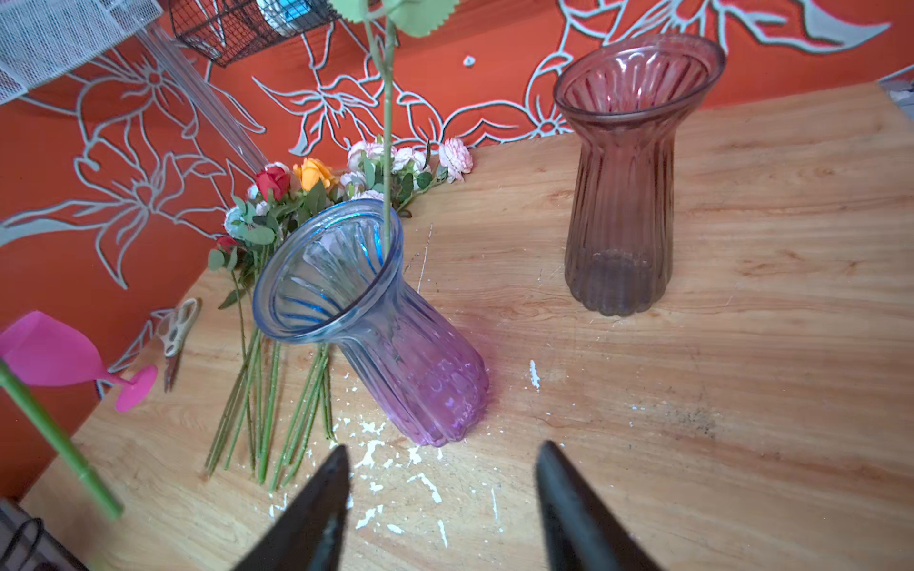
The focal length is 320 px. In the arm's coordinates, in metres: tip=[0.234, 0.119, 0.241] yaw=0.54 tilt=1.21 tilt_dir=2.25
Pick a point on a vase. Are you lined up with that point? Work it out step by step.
Vase: at (626, 93)
Spot straight below the gripper: (546, 537)
Error right in the image ≈ 0.131 m
Error up in the image ≈ 0.242 m
Image right, in the arm's axes = (cos(yaw), sin(yaw)) = (cos(0.54), sin(0.54)) = (0.858, 0.514)
Image up, in the arm's axes = (-sin(yaw), cos(yaw)) = (-0.514, 0.858)
Move = error right × image right + error up × image up = 0.131 × (0.858, 0.514) + 0.242 × (-0.514, 0.858) = (-0.012, 0.275) m
New position = tip + move = (0.234, 0.119) + (-0.012, 0.275) = (0.222, 0.394) m
Length of the move = √((-0.012)² + 0.275²) = 0.275 m
Lined up (within 0.02 m)? 0.275 ≥ 0.02, so no
